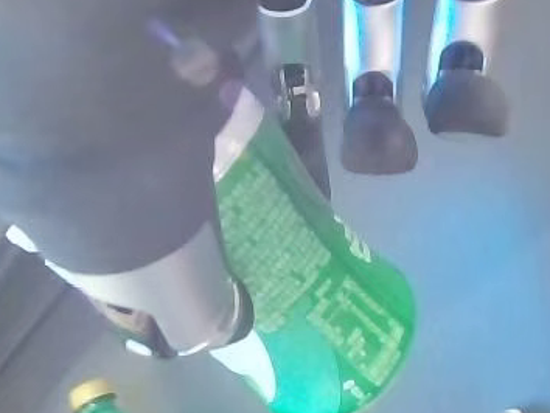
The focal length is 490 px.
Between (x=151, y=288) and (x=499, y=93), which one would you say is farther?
(x=499, y=93)

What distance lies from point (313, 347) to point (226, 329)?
0.030 meters

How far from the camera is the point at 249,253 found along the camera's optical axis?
4.47 inches

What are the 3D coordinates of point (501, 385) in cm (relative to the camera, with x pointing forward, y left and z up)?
(25.8, -12.0, -9.5)

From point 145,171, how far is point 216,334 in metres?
0.046

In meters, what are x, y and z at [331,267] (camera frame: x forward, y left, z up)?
(0.120, -0.014, -0.015)

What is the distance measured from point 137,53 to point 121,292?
41mm

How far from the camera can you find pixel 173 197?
0.069 metres

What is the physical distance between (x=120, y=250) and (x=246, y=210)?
0.042m

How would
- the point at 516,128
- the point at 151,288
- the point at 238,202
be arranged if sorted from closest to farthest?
1. the point at 151,288
2. the point at 238,202
3. the point at 516,128

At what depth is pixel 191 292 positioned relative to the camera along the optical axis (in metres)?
0.085

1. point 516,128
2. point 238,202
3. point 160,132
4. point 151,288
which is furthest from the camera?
point 516,128

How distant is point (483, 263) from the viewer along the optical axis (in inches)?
10.33

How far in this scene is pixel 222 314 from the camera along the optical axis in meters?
0.098

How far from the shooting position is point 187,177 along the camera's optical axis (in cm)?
6.8

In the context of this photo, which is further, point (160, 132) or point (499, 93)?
point (499, 93)

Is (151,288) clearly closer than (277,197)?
Yes

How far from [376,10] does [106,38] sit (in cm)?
8.3

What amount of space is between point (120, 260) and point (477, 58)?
0.090 meters

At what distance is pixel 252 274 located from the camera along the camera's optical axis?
0.377ft

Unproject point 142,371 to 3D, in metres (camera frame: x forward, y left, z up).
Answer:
(0.444, 0.110, -0.139)

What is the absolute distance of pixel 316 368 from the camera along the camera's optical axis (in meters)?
0.125

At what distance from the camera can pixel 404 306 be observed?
131mm
